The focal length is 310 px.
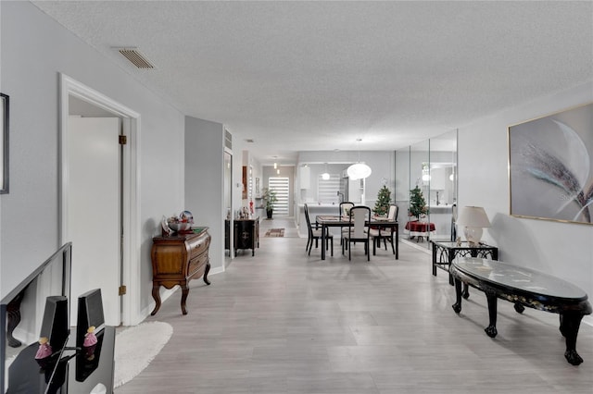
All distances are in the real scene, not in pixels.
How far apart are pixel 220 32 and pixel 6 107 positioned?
1.29 m

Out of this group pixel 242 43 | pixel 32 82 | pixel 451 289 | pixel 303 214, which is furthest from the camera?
pixel 303 214

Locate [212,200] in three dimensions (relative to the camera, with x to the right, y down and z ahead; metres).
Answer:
(-1.32, 0.05, 4.83)

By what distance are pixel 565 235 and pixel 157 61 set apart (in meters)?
4.44

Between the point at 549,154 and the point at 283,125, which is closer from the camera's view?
the point at 549,154

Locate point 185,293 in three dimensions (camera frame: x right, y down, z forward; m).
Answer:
(-1.20, 1.05, 3.32)

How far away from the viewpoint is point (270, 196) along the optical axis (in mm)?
13766

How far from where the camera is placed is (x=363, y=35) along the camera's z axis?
84.4 inches

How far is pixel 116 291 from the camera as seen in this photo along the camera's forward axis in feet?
10.00

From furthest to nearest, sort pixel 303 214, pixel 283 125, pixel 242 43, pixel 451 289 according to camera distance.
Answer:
pixel 303 214 > pixel 283 125 > pixel 451 289 > pixel 242 43

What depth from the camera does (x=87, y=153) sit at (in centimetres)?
297

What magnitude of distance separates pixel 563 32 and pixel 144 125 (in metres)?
3.64

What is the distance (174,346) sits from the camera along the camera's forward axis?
8.66 ft

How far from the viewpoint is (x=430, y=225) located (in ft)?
21.7

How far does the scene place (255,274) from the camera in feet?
15.9

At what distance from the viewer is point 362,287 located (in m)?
4.20

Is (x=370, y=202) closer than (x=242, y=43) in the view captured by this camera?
No

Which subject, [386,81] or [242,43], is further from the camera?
[386,81]

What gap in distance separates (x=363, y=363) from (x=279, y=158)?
9.14 metres

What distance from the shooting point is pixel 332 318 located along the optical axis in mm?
3180

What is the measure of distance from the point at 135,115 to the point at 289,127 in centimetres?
271

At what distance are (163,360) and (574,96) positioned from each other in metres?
4.69

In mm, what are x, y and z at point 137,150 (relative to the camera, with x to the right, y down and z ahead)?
(-1586, -467, 3057)
